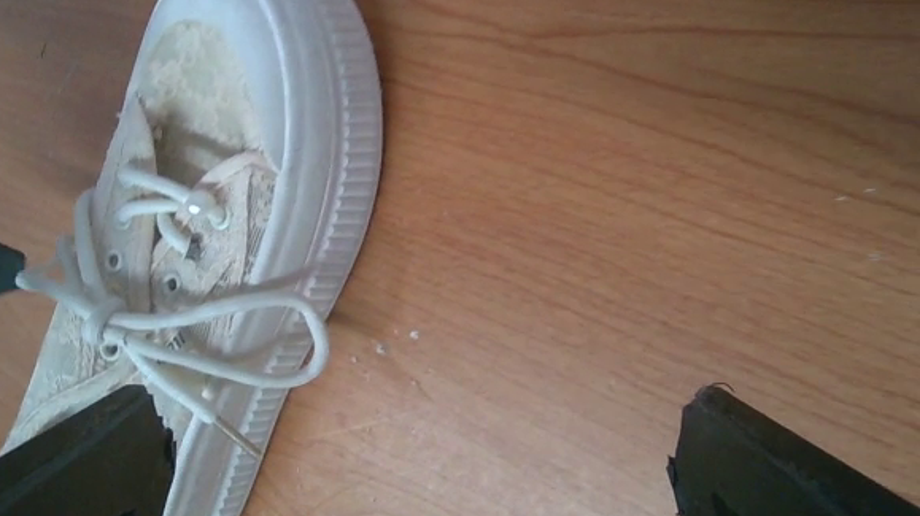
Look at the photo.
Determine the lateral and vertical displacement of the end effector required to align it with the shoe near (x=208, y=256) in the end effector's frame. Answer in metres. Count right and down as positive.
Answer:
-0.070, 0.035
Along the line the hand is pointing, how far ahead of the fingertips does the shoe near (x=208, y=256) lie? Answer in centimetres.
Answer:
10.5
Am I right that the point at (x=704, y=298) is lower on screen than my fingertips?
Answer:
no
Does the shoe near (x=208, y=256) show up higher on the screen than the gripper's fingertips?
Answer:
yes
